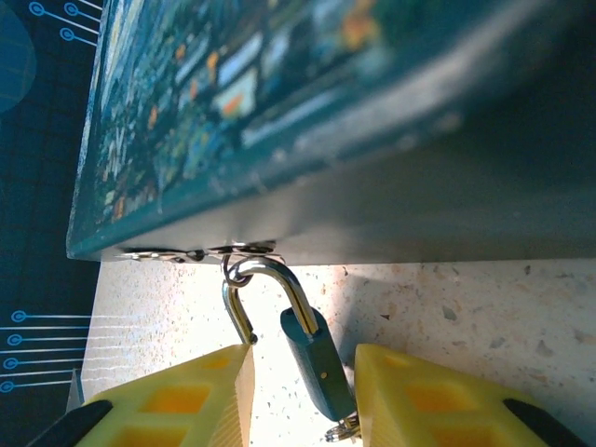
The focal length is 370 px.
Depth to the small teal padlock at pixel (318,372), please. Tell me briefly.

0.093 metres or so.

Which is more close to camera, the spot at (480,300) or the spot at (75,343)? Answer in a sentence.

It looks like the spot at (480,300) is nearer.

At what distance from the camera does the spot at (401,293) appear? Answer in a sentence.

It's roughly 0.102 metres from the lens.

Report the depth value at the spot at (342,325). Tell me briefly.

0.119 metres, roughly.

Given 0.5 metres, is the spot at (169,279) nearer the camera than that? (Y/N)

Y.

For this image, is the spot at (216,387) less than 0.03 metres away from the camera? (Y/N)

N.

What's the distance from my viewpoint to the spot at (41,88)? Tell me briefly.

0.530 metres, roughly.

